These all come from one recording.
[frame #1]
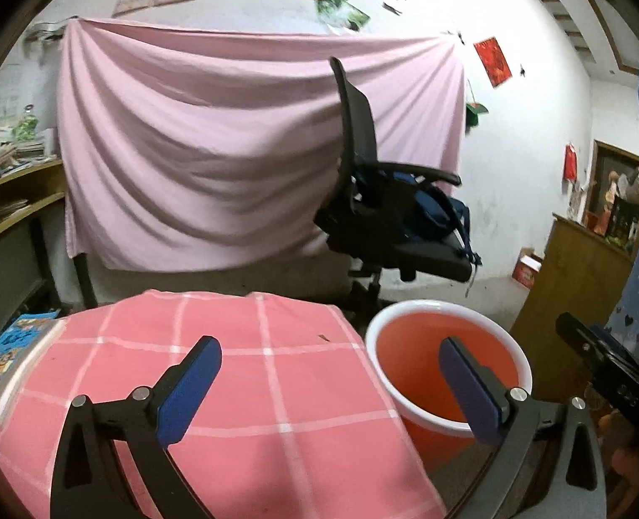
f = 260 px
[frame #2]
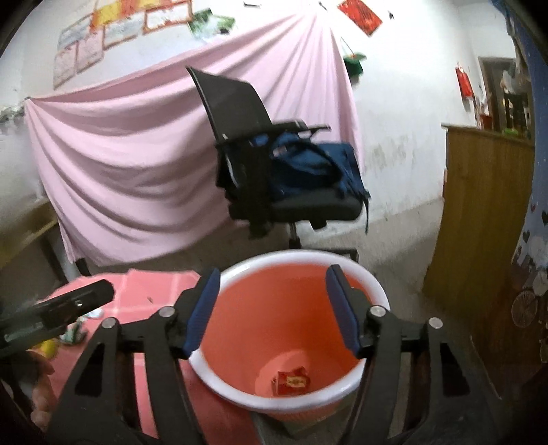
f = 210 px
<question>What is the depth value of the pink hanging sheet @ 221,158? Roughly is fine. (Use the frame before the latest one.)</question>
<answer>32 in.</answer>
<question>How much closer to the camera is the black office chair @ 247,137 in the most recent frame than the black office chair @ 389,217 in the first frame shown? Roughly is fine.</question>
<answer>4 in.</answer>
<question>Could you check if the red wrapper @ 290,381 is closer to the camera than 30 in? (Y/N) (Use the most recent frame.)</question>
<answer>Y.</answer>
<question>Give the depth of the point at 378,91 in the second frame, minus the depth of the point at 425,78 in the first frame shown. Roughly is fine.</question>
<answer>7 in.</answer>
